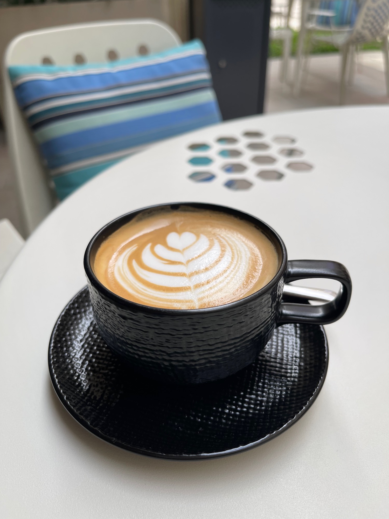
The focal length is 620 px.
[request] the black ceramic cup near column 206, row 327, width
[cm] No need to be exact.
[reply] around 9 centimetres
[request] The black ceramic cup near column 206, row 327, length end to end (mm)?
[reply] around 124 millimetres
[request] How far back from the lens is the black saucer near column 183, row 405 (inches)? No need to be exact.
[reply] around 12 inches
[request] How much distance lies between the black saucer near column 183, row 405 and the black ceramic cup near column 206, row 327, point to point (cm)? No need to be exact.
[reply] around 5 centimetres
